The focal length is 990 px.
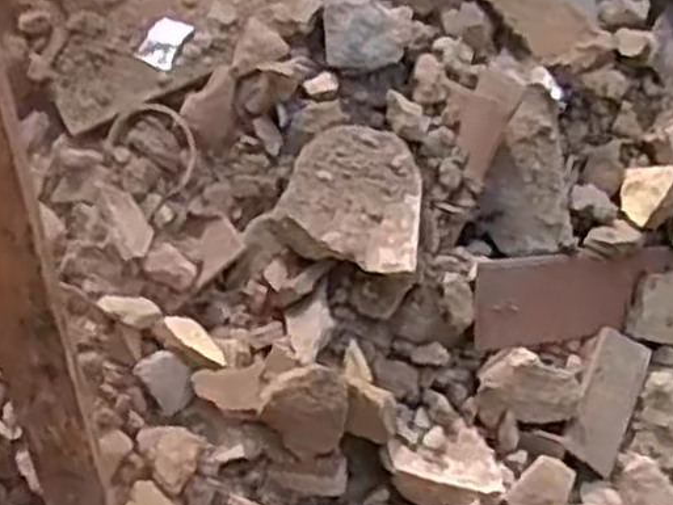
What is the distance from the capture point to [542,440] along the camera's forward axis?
4.133 feet

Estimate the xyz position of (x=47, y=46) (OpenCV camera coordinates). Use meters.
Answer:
(-0.378, -0.270, 1.314)

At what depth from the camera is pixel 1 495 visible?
113.3cm

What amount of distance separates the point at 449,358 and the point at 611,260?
0.272 meters

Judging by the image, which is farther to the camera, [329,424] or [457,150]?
[457,150]

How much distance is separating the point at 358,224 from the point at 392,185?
0.209 feet

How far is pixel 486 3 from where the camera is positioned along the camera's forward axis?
1390mm

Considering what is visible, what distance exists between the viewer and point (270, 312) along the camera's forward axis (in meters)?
1.216

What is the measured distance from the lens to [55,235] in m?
1.188

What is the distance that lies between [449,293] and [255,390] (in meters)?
0.267

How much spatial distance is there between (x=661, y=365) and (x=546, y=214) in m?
0.264

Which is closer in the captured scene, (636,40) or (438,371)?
(438,371)

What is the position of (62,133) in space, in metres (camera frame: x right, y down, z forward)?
(-0.354, -0.154, 1.289)

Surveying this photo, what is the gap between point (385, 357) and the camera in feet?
3.974

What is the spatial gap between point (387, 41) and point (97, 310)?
1.642 feet

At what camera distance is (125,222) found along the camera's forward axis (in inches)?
48.12

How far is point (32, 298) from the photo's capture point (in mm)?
713

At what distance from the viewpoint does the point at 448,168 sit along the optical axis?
1.281 metres

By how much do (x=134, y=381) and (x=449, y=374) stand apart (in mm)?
387

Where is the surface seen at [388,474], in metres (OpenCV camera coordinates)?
(0.064, 0.269, 1.189)

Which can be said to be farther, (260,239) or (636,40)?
(636,40)
